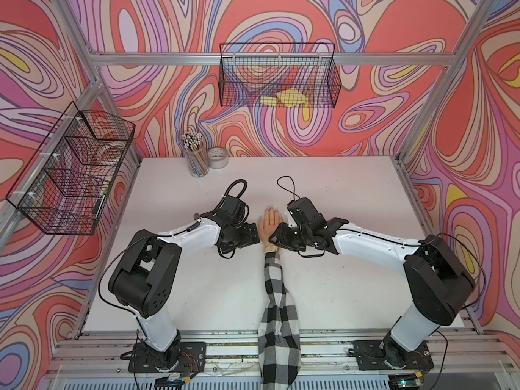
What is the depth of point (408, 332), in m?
0.60
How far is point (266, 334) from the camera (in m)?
0.76
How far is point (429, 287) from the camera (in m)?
0.45
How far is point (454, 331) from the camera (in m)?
0.82
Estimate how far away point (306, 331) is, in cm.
81.9
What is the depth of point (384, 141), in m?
1.22
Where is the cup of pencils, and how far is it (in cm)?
(197, 157), 108.5 cm
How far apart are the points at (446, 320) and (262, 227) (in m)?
0.60
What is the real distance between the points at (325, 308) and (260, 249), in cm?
26.9
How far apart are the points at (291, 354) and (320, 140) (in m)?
0.82
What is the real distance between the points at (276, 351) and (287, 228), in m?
0.32
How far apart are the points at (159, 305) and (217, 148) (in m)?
0.81
